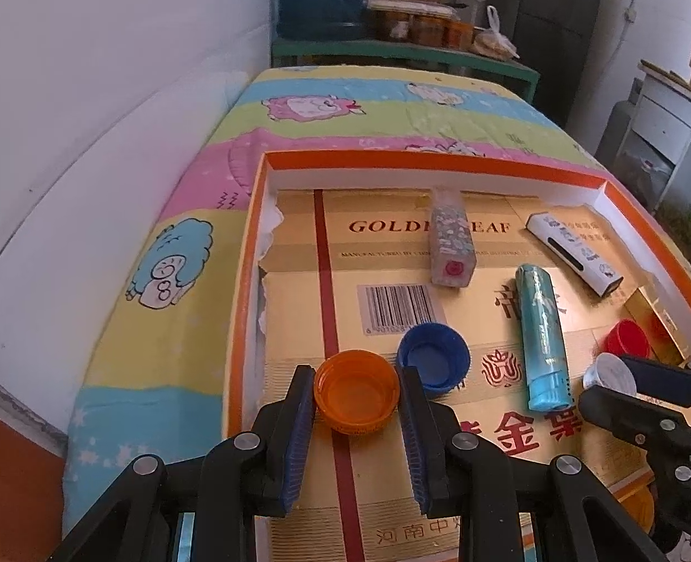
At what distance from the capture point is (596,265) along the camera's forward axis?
0.580 feet

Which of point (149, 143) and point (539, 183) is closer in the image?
point (149, 143)

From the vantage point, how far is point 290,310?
159 millimetres

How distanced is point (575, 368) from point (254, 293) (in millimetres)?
166

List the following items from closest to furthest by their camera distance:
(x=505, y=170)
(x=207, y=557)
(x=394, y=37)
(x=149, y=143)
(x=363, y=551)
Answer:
1. (x=207, y=557)
2. (x=363, y=551)
3. (x=149, y=143)
4. (x=505, y=170)
5. (x=394, y=37)

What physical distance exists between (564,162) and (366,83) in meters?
0.314

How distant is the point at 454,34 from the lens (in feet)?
2.662

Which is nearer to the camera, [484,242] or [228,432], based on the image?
[228,432]

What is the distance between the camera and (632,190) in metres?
1.098

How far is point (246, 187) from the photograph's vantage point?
0.242 meters

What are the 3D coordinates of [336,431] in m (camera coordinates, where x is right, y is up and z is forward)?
(-0.004, -0.059, 0.125)

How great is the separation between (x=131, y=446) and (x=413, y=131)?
0.355 metres

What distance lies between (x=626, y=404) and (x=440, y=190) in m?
0.168

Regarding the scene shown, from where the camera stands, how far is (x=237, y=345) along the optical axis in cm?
12.0

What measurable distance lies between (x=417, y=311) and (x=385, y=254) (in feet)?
0.137

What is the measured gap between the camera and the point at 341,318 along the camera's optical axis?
0.158 m

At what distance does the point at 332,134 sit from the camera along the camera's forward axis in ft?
1.038

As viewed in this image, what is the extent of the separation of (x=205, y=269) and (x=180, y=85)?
19.5 cm

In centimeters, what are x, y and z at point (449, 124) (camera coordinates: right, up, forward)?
(12.0, 18.5, 36.2)

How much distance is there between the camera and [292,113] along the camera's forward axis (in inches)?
14.07

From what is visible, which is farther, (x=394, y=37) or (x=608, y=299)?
(x=394, y=37)

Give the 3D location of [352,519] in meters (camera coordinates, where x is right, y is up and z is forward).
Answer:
(0.002, -0.086, 0.102)

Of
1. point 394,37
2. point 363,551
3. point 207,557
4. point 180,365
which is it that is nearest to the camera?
point 207,557
